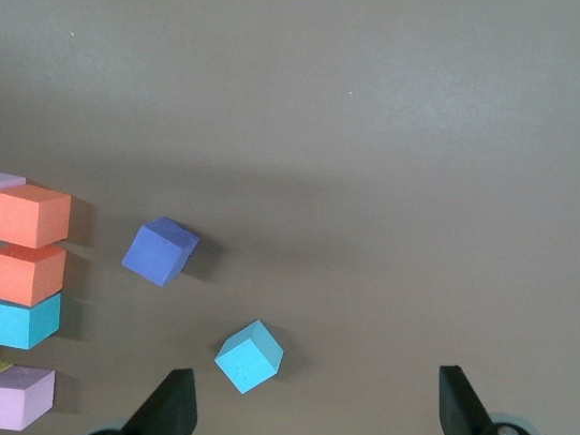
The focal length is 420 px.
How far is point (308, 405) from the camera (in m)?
0.616
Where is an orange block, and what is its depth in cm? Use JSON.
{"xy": [34, 213], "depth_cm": 50.3}
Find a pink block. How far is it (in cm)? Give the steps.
Position in the image: (27, 388)
Edge pixels: (27, 368), (27, 425)
Span in pixels = 425 - 368 = 57 px
Actual span ≈ 7.9 cm
Depth = focal length * actual span / span in pixels = 420 * 7.9 / 57 = 58.2 cm
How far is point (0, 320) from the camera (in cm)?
53.3
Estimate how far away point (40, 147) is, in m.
0.548
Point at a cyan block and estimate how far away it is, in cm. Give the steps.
Position in the image: (251, 354)
Edge pixels: (227, 375), (274, 339)
Span in pixels = sqrt((274 - 227)^2 + (375 - 339)^2) = 59 px
Actual span ≈ 7.6 cm
Depth = focal length * actual span / span in pixels = 420 * 7.6 / 59 = 54.1 cm
